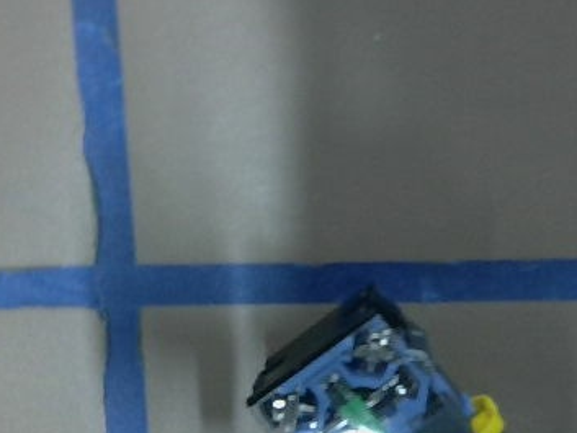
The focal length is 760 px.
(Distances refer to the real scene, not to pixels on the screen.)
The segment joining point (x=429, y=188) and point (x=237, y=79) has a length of 0.05 metres.
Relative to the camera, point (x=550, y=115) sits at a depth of 0.17 metres.
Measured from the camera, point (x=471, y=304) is 0.17 metres away.
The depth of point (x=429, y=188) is 0.17 metres.
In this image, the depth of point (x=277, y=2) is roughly 0.17 metres.
